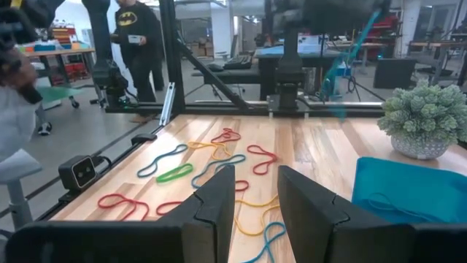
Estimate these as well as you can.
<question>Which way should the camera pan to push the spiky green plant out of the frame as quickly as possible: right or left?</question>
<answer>Left.</answer>
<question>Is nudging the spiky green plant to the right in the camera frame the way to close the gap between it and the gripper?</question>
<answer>No.</answer>
